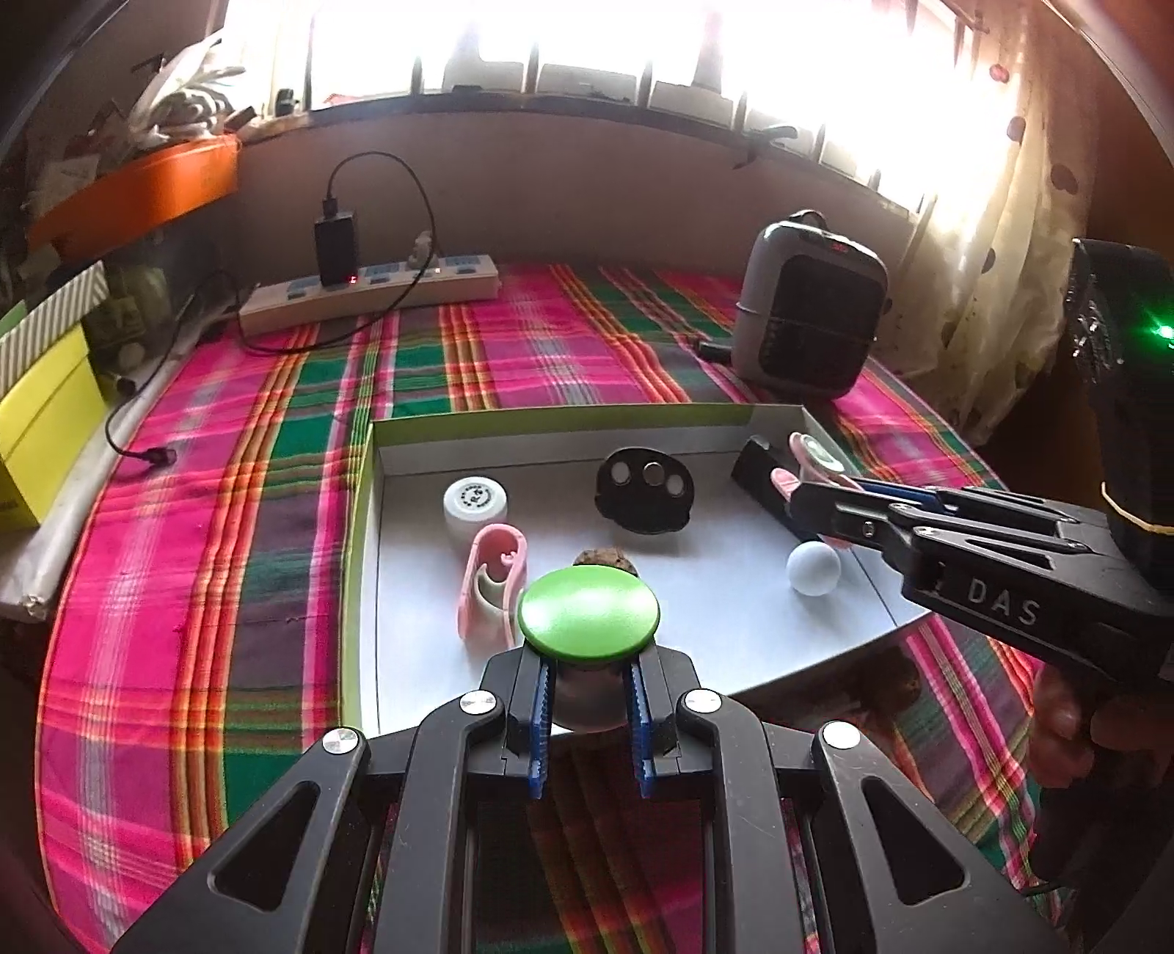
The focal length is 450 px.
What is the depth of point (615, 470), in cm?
20.9
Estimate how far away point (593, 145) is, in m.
0.422
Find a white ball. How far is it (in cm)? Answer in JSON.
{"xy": [813, 564], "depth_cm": 18.4}
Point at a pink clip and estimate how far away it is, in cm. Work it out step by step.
Position in the image: (495, 571)
Endpoints: (482, 647), (503, 524)
Apparent size = √((503 − 482)² + (647 − 524)²) = 125 px
Physical size ≈ 4.9 cm
Distance = focal length × physical size ÷ apparent size = 450 × 4.9 ÷ 125 = 17.6 cm
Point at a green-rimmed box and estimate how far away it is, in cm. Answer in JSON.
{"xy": [731, 610], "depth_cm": 18.5}
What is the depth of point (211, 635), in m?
0.138
